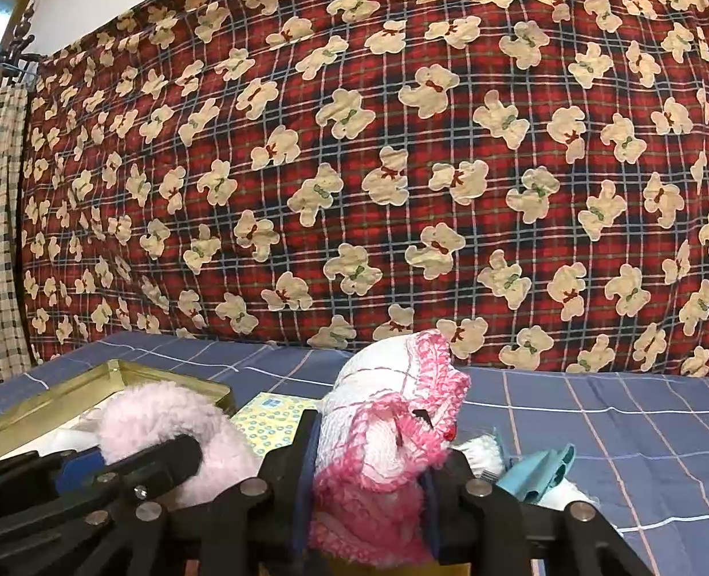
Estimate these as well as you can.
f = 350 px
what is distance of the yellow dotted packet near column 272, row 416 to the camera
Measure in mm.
about 231 millimetres
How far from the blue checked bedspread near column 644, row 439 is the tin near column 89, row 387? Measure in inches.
about 23.2 inches
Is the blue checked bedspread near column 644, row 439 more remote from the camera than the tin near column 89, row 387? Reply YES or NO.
NO
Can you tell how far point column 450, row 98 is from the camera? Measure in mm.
about 377 millimetres
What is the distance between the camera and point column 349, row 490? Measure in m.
about 0.078 metres
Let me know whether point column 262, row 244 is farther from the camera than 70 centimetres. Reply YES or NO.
NO
